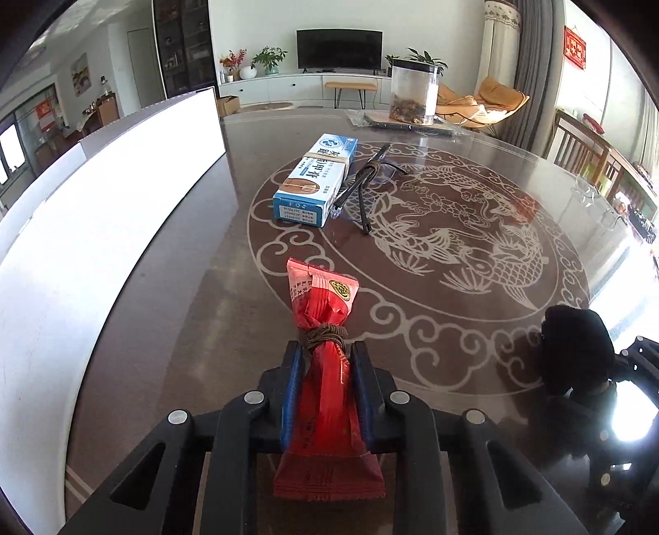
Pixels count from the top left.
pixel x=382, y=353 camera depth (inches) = 5.2
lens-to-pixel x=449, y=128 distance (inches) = 14.3
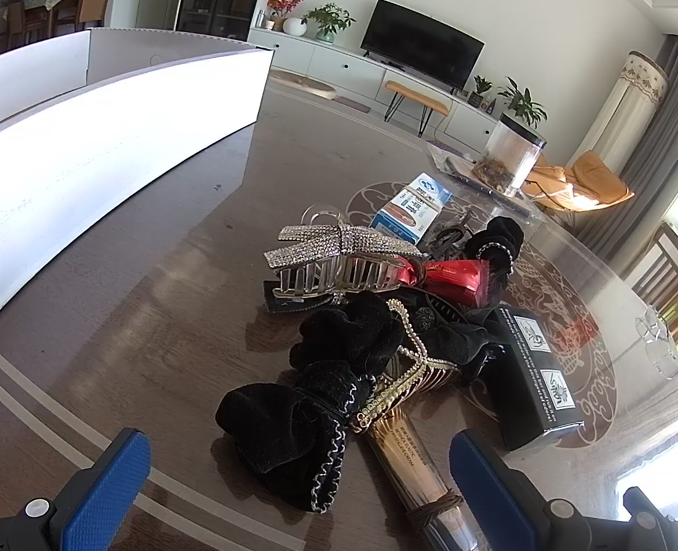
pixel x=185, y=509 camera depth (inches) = 4.5
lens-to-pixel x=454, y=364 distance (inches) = 7.7
